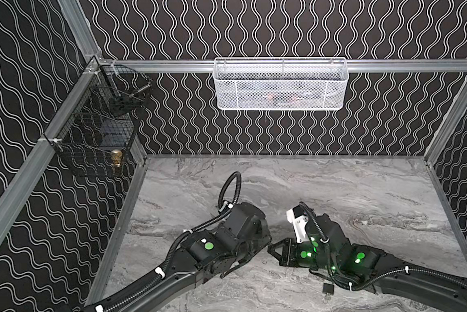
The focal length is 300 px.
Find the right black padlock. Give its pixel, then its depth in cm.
(328, 292), 87.5 cm
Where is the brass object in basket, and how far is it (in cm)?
(116, 153), 82.6 cm
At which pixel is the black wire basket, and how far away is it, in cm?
(95, 135), 94.8 cm
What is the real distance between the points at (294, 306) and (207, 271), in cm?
42.1
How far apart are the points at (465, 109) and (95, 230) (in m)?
1.299
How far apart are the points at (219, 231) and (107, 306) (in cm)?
22.1
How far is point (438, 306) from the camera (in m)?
0.494
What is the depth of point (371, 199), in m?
1.100
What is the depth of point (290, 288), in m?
0.894
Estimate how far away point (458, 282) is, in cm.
47.2
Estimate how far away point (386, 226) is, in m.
1.026
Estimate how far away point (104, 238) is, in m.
1.010
